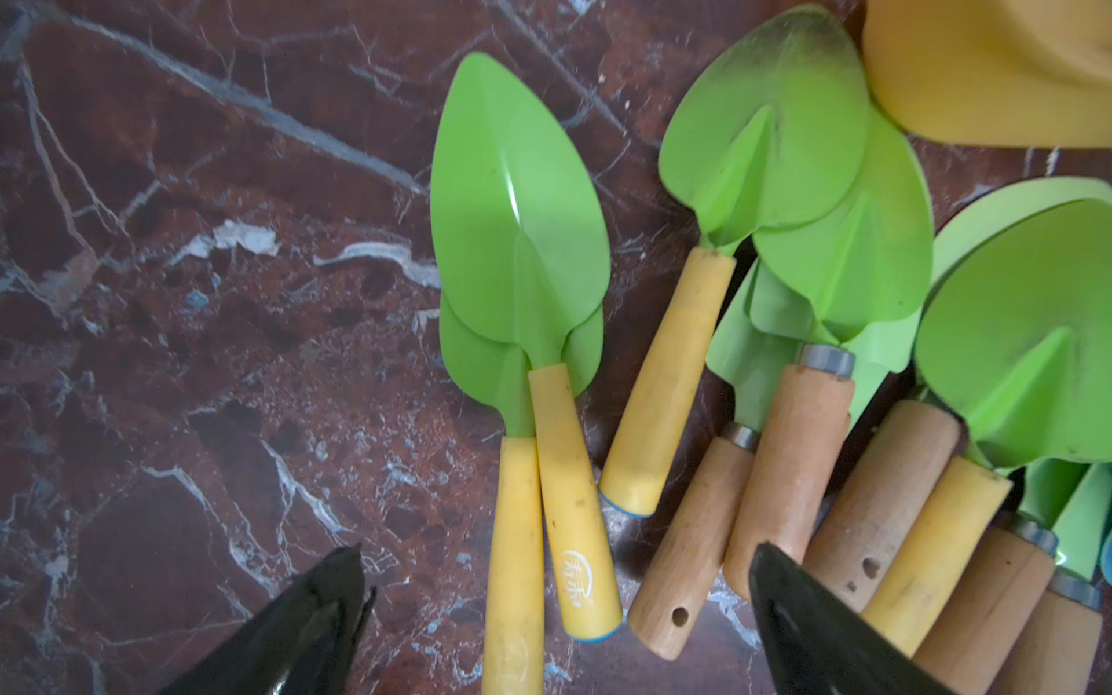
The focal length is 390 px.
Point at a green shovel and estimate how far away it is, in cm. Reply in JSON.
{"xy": [519, 227], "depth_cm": 15.8}
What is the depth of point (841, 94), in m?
0.147
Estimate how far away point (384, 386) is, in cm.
18.4
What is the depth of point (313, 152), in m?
0.181
